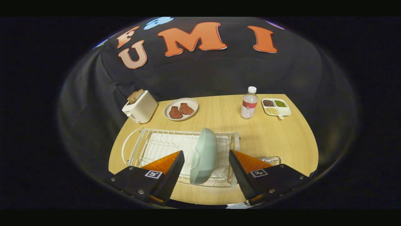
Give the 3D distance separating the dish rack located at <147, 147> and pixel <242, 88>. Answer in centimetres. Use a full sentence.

A straight line from the dish rack located at <147, 147> to pixel <242, 88> would be 63.6 centimetres long.

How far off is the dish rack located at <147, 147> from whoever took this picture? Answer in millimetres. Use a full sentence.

From the lens, the dish rack located at <147, 147> is about 412 millimetres away.

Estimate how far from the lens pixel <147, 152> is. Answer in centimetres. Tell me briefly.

Pixel <147, 152> lies at roughly 39.3 centimetres from the camera.

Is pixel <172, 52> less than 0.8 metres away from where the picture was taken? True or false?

true

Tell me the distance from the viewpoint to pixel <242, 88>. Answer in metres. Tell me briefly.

Measured from the camera, pixel <242, 88> is 0.563 metres away.

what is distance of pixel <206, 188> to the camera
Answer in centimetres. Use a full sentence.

From the viewpoint of this photo, pixel <206, 188> is 26.7 centimetres away.

